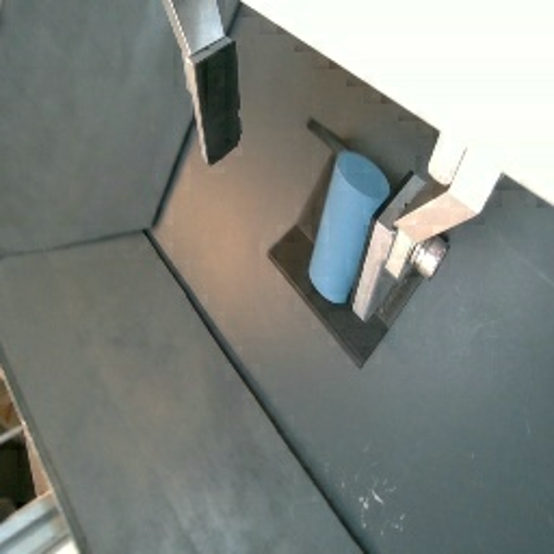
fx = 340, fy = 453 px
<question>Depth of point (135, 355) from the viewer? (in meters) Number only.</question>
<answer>0.404</answer>
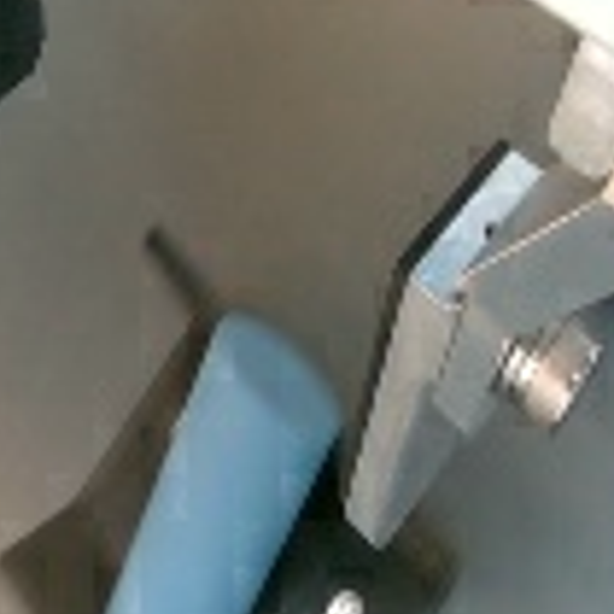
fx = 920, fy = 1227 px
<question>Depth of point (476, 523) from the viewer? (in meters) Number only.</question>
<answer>0.331</answer>
